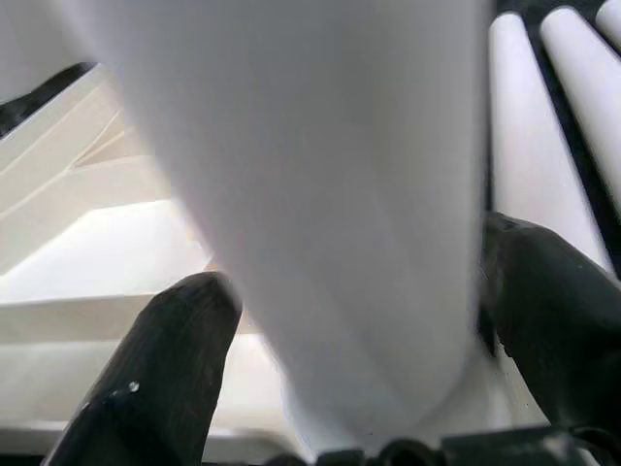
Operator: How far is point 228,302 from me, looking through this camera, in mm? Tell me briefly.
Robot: The camera is separated from point 228,302 by 83 millimetres.
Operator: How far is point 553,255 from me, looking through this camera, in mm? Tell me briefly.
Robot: The camera is separated from point 553,255 by 72 millimetres.
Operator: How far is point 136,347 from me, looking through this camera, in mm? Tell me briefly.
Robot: The camera is separated from point 136,347 by 62 millimetres.
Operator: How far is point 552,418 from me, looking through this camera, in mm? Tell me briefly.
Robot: The camera is separated from point 552,418 by 67 millimetres.
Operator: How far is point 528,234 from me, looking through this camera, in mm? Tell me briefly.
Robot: The camera is separated from point 528,234 by 77 millimetres.
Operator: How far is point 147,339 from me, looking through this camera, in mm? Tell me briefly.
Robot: The camera is separated from point 147,339 by 65 millimetres.
